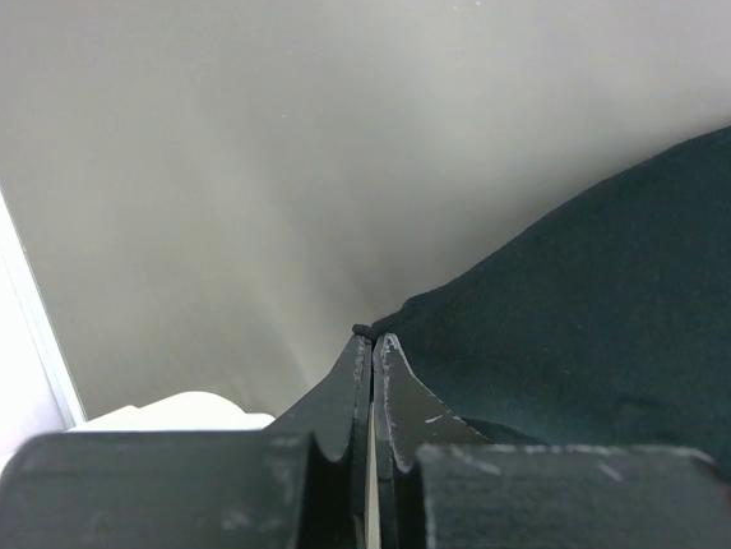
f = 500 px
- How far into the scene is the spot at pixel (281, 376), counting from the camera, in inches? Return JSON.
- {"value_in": 13.9}
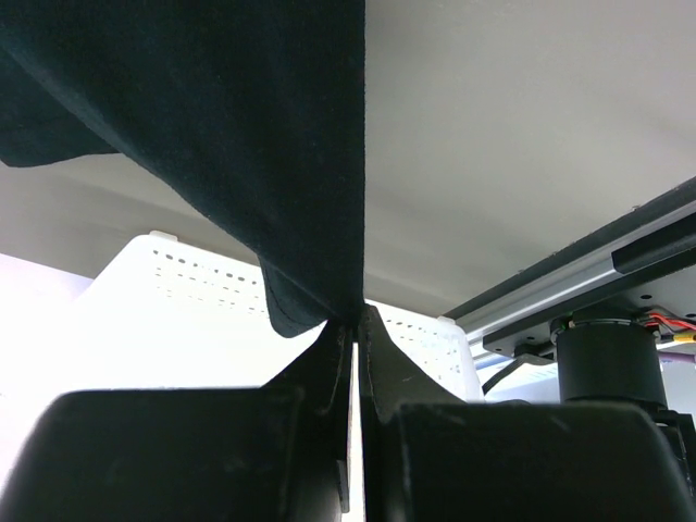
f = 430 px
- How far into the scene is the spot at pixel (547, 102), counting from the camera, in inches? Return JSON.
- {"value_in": 6.7}
